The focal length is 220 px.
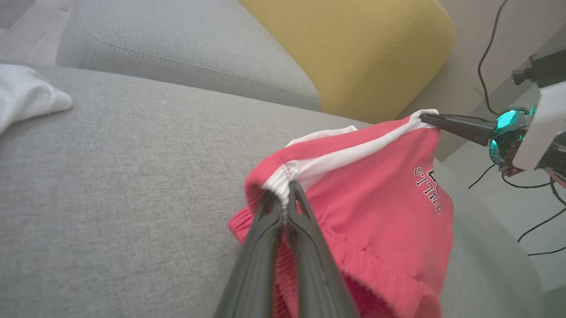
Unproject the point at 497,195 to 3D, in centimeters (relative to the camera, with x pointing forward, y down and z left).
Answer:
(73.0, 9.4, -75.5)

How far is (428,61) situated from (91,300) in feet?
2.67

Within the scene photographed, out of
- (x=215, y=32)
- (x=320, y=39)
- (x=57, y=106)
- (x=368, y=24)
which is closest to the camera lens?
(x=57, y=106)

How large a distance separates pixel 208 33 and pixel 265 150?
374mm

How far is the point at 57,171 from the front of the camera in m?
0.12

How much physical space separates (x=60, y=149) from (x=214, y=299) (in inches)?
5.10

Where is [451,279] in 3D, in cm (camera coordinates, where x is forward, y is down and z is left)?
(22.1, 11.7, -17.8)

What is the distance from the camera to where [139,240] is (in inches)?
4.43

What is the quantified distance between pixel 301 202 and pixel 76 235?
0.363ft

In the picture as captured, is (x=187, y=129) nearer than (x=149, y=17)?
Yes

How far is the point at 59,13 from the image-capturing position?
2.894 ft

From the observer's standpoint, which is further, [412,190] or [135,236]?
[412,190]

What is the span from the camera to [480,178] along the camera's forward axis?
2.527ft

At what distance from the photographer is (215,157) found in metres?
0.18

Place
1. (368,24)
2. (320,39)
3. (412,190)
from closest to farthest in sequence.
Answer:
1. (412,190)
2. (368,24)
3. (320,39)

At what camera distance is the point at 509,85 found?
583 millimetres

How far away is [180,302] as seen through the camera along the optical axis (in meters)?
0.10

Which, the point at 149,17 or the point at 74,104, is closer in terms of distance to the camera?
the point at 74,104

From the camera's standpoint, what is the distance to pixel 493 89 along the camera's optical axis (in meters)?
0.58

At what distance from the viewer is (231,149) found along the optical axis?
19.8 centimetres

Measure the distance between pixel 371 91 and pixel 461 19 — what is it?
15.22 inches

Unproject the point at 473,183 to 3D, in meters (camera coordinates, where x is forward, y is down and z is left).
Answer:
(0.783, 0.057, -0.709)

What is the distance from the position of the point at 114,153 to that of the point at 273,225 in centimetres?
13.1
